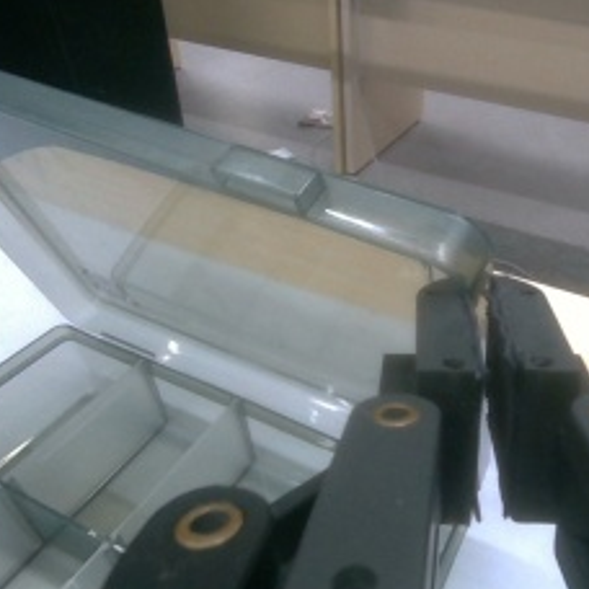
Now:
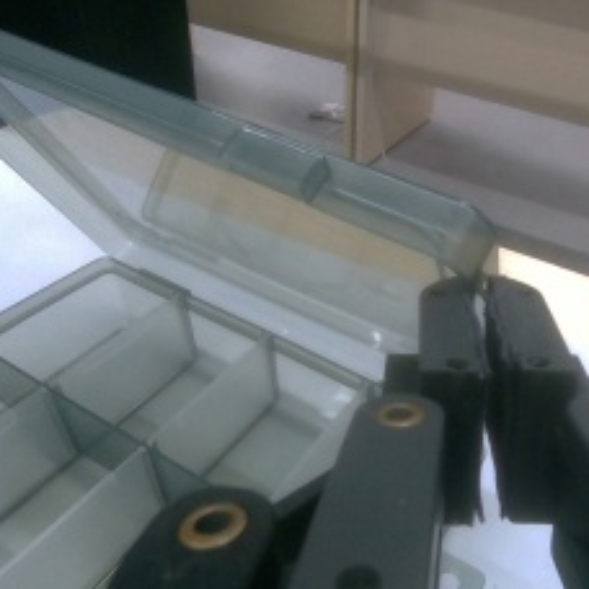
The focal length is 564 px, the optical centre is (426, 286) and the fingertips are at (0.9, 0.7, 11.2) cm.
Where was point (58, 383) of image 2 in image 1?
[12, 476]
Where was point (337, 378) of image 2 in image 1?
[313, 441]
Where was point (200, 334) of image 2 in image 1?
[167, 402]
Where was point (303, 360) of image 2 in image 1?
[277, 424]
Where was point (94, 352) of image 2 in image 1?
[53, 433]
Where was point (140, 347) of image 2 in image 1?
[103, 423]
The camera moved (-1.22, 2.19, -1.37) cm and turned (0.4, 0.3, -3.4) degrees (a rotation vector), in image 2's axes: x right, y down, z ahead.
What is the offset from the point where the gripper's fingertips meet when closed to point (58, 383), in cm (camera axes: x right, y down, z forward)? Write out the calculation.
Same point in image 1: (12, 476)
Lens distortion: small
With the camera's turn undone = (12, 476) rotated by (-0.4, -0.3, 3.4) degrees = (-4, 456)
Disparity in y = 456 − 383 = 73 px
Pixels from centre = 456 − 286 = 170 px
Depth = (focal length × move down − pixels from centre × move ahead) ÷ disparity = (564 × 2.19 − 170 × (-1.37)) ÷ 73 = (1235.16 − (-232.9)) ÷ 73 = 1468.06 ÷ 73 = 20.1 cm
Right of the camera = (x − centre x) × depth ÷ focal length = (58 − 426) × 20.1 ÷ 564 = -13.1 cm
Down from the camera = (y − centre y) × depth ÷ focal length = (383 − 286) × 20.1 ÷ 564 = 3.5 cm
Offset = (right, down, depth) − fingertips = (-13.1, 3.5, 20.1) − (0.9, 0.7, 11.2) = (-14.0, 2.8, 8.9) cm
Is that point where the fingertips would close? no
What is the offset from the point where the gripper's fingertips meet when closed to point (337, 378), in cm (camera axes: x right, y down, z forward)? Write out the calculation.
Same point in image 1: (313, 441)
Lens distortion: small
With the camera's turn undone = (313, 441) rotated by (-0.4, -0.3, 3.4) degrees = (301, 438)
Disparity in y = 438 − 378 = 60 px
Pixels from centre = 438 − 286 = 152 px
Depth = (focal length × move down − pixels from centre × move ahead) ÷ disparity = (564 × 2.19 − 152 × (-1.37)) ÷ 60 = (1235.16 − (-208.24)) ÷ 60 = 1443.4 ÷ 60 = 24.1 cm
Right of the camera = (x − centre x) × depth ÷ focal length = (337 − 426) × 24.1 ÷ 564 = -3.8 cm
Down from the camera = (y − centre y) × depth ÷ focal length = (378 − 286) × 24.1 ÷ 564 = 3.9 cm
Offset = (right, down, depth) − fingertips = (-3.8, 3.9, 24.1) − (0.9, 0.7, 11.2) = (-4.7, 3.2, 12.9) cm
Is that point where the fingertips would close? no
